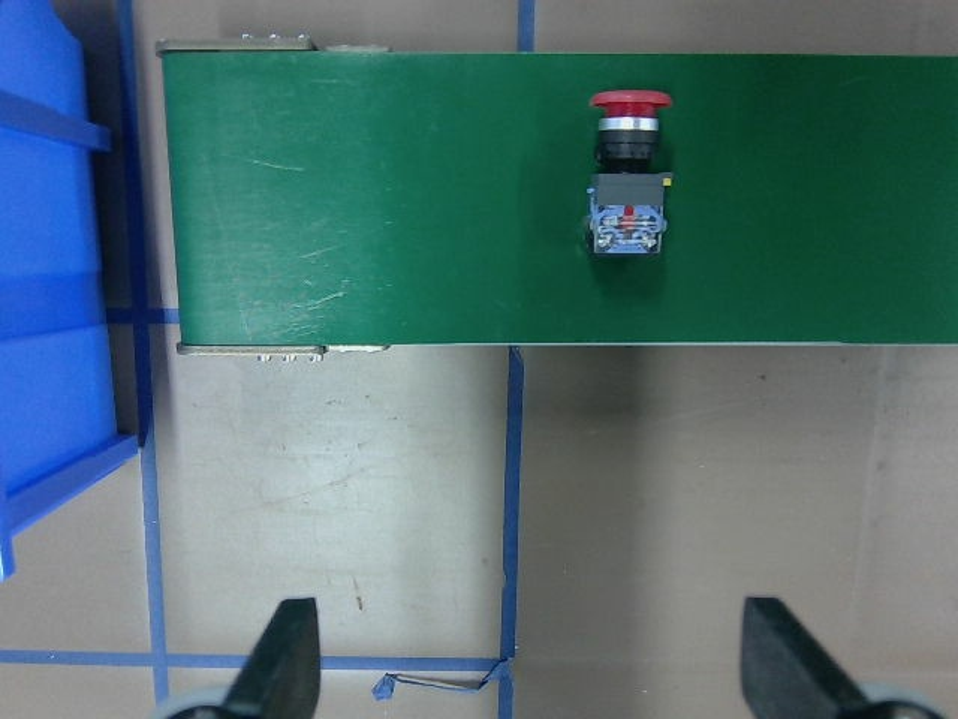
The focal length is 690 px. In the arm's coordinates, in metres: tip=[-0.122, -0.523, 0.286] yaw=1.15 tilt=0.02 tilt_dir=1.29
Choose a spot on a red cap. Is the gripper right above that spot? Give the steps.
Red cap: at (620, 104)
Going straight down, the gripper lands at: (498, 400)
Gap right in the image ≈ 0.062 m
Gap up in the image ≈ 0.163 m
Image right, in the arm's axes = (cos(yaw), sin(yaw)) = (cos(1.15), sin(1.15)) = (0.408, 0.913)
Image up, in the arm's axes = (-sin(yaw), cos(yaw)) = (-0.913, 0.408)
Move = gap right × image right + gap up × image up = 0.062 × (0.408, 0.913) + 0.163 × (-0.913, 0.408) = (-0.124, 0.123) m
New position = tip + move = (-0.122, -0.523) + (-0.124, 0.123) = (-0.246, -0.400) m
Length of the move = √((-0.124)² + 0.123²) = 0.175 m
Lined up (within 0.02 m)? 0.175 ≥ 0.02, so no
